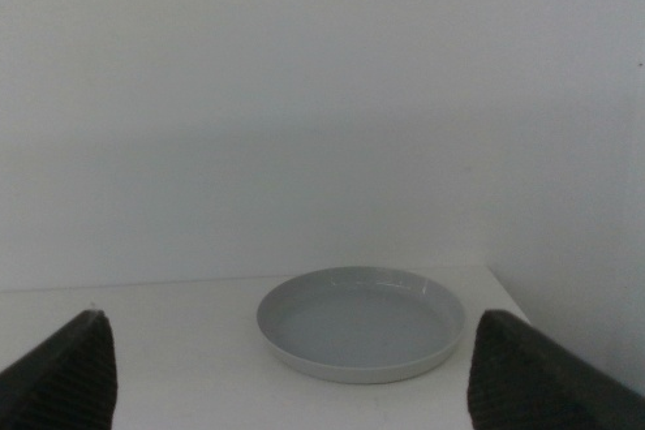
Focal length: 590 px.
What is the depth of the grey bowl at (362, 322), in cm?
53.6
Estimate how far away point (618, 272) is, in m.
0.649
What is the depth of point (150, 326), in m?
0.573
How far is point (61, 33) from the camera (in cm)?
59.0
